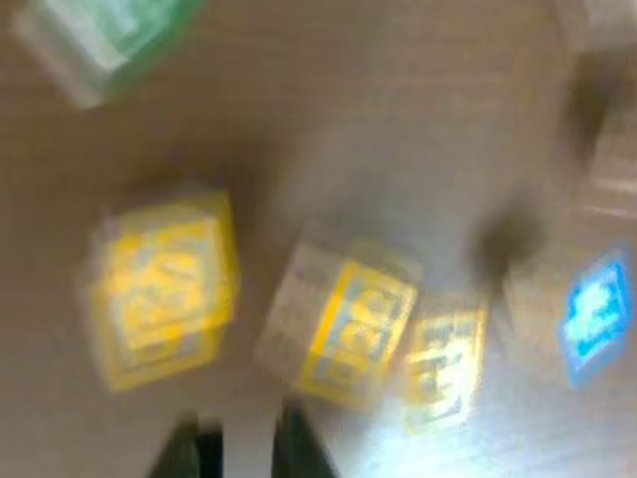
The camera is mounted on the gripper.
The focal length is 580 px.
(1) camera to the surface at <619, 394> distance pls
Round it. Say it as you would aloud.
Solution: thirty centimetres
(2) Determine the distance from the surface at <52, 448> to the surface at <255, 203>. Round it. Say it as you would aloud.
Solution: ten centimetres
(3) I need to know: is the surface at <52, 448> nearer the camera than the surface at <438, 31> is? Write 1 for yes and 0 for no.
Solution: 1
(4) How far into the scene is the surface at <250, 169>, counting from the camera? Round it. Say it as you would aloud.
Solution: nineteen centimetres
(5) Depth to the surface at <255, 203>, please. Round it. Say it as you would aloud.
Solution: nineteen centimetres
